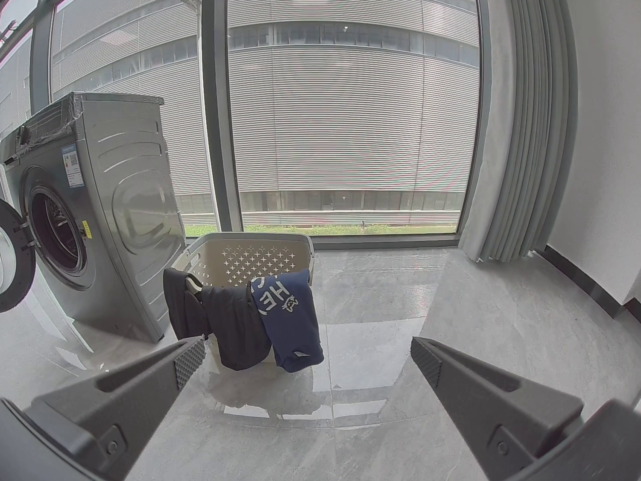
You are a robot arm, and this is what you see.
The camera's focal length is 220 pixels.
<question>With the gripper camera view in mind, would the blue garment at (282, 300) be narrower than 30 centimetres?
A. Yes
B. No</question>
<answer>A</answer>
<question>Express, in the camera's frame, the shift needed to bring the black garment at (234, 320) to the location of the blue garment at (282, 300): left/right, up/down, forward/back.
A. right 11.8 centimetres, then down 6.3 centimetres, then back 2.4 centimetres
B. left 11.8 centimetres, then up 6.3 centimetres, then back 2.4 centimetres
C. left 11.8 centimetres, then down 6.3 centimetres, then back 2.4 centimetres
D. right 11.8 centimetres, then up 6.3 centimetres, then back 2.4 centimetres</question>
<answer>D</answer>
